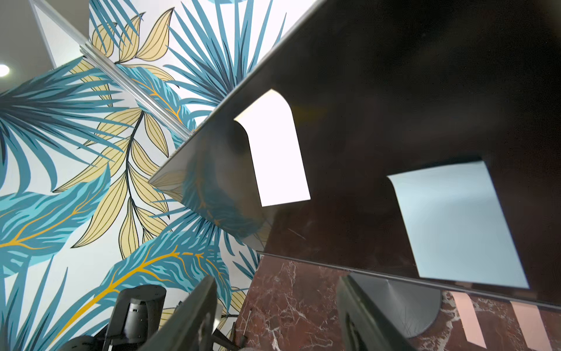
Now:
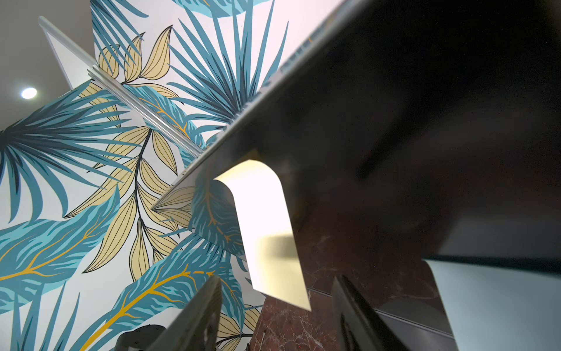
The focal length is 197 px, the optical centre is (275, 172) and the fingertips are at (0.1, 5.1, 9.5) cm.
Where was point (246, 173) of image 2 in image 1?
[262, 111]
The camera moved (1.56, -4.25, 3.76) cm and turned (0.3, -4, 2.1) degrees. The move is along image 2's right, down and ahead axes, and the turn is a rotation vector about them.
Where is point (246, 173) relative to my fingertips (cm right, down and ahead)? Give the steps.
Same point in image 1: (262, 111)
Lens distortion: small, but non-square pixels can throw off triangulation
Depth by eye ≈ 11.0 cm
Right of the camera = (x − centre x) × depth ÷ focal length = (246 − 275) × 11.0 ÷ 197 = -1.6 cm
Down from the camera = (y − centre y) × depth ÷ focal length = (173 − 172) × 11.0 ÷ 197 = 0.1 cm
Offset = (right, down, depth) − fingertips = (-1.6, 0.1, 11.0) − (0.1, 5.1, 9.5) = (-1.7, -5.0, 1.5) cm
Would the fingertips close on that exact spot? no
